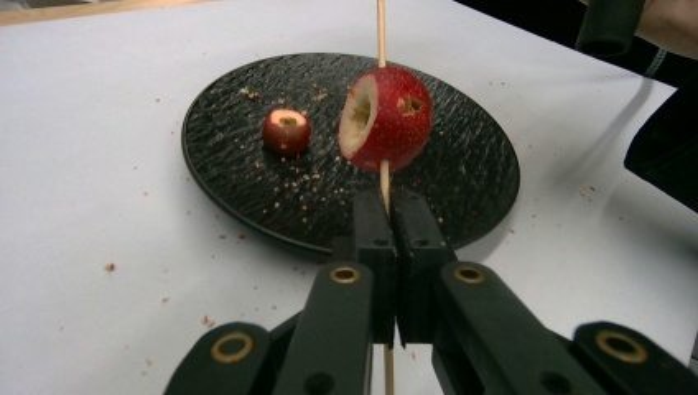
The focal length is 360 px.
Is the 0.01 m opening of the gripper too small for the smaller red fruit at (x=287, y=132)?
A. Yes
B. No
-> A.
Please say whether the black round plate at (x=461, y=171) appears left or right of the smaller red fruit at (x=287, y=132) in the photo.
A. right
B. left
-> A.
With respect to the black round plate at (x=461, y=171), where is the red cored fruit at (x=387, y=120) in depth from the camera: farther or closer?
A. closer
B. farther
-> A.
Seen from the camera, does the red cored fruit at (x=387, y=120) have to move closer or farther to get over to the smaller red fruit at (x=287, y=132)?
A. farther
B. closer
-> A.
